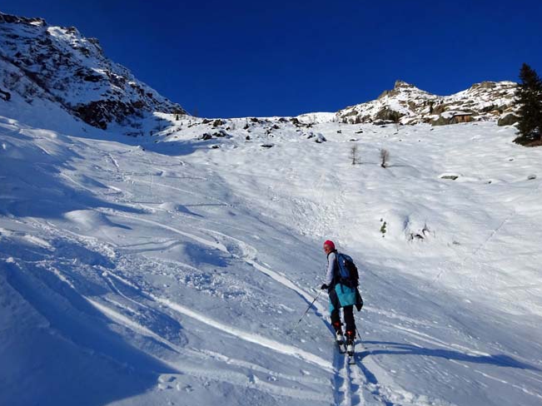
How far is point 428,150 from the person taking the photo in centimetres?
3221

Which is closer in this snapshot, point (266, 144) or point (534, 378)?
point (534, 378)

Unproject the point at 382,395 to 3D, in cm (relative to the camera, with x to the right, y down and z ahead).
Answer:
(150, 259, 396)

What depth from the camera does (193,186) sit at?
20.0 m

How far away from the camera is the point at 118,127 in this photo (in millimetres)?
56518

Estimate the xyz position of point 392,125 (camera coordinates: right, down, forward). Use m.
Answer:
(21.68, -13.94, 52.12)

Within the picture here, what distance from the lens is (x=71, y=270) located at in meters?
5.51

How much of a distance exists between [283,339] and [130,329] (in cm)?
243

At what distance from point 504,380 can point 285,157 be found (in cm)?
2856

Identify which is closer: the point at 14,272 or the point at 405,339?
the point at 14,272

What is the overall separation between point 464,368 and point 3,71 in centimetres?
5539

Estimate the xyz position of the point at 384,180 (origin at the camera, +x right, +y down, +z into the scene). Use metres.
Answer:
(9.18, -1.88, 23.74)

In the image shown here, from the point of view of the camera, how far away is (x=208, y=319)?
199 inches

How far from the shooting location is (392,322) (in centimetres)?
712

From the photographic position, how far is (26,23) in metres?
75.8

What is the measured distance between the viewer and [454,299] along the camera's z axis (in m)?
11.0

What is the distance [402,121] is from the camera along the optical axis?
7559 centimetres

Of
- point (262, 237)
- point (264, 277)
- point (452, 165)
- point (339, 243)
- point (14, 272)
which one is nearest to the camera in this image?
point (14, 272)

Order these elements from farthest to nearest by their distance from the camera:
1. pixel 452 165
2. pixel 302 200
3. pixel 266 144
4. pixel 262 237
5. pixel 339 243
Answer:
pixel 266 144 > pixel 452 165 > pixel 302 200 > pixel 339 243 > pixel 262 237

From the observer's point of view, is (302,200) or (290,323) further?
(302,200)

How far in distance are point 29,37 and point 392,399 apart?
98.2 m

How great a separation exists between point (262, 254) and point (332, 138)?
36.7 metres

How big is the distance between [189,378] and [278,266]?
584cm
